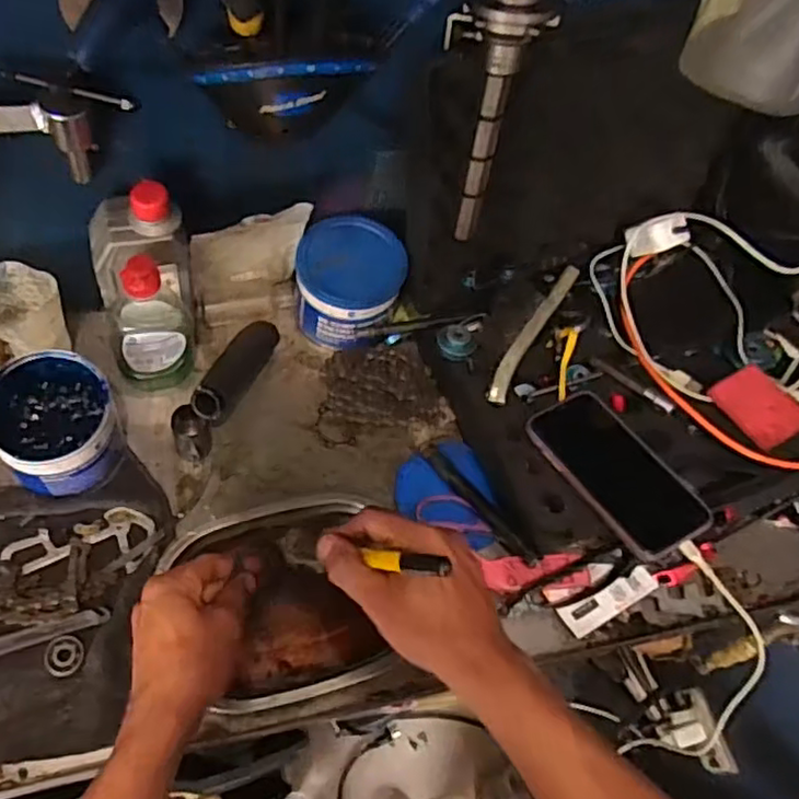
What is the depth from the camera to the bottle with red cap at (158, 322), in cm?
62.6
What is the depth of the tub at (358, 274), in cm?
68.8
